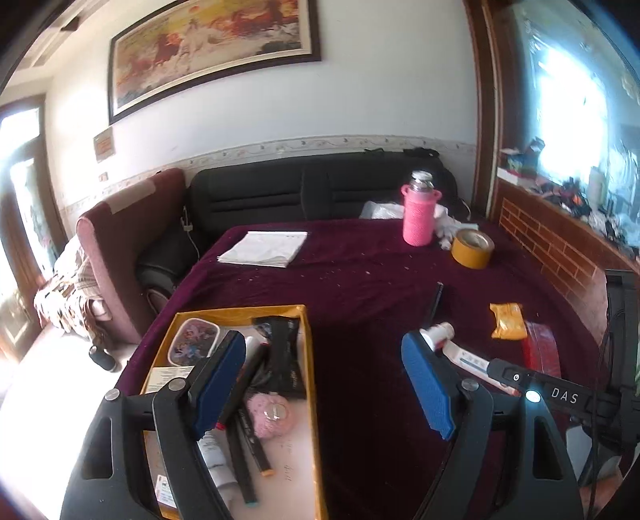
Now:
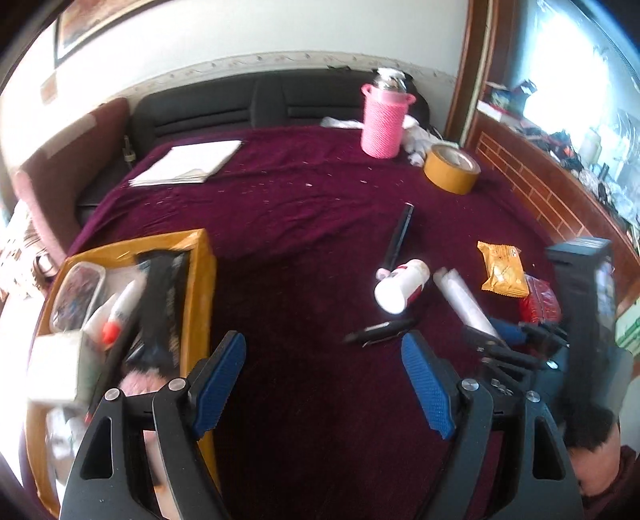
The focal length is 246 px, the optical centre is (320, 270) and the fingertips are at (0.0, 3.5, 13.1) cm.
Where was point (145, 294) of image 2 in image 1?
[269, 345]
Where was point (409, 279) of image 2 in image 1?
[437, 332]
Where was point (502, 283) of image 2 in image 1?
[506, 330]
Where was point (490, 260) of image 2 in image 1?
[497, 316]
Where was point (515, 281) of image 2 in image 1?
[515, 327]
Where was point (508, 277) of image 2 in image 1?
[510, 325]
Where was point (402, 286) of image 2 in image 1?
[432, 336]
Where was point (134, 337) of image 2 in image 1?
[255, 372]
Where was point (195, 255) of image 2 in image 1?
[302, 321]
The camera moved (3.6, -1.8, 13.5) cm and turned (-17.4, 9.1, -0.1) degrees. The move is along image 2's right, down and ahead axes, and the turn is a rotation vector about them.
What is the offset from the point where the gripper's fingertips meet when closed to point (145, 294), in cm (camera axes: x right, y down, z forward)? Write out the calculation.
In image 1: (269, 345)
Lens distortion: too large to triangulate
Estimated depth ≈ 17.7 cm
Right of the camera ≈ -15.6 cm
Down from the camera ≈ 2.1 cm
From the fingertips = (right, down, depth) - fingertips = (-15.6, 2.1, 17.7) - (0.0, 3.5, 13.1) = (-15.6, -1.4, 4.6) cm
If I closed now, would that point be between the fingertips? no
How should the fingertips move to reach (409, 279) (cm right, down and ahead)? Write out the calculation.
In image 1: (437, 332)
Lens distortion: too large to triangulate
Estimated depth ≈ 21.5 cm
Right of the camera ≈ 8.1 cm
Down from the camera ≈ 0.8 cm
From the fingertips = (right, down, depth) - fingertips = (8.1, 0.8, 21.5) - (0.0, 3.5, 13.1) = (8.1, -2.7, 8.4) cm
If I closed now, would that point be between the fingertips? no
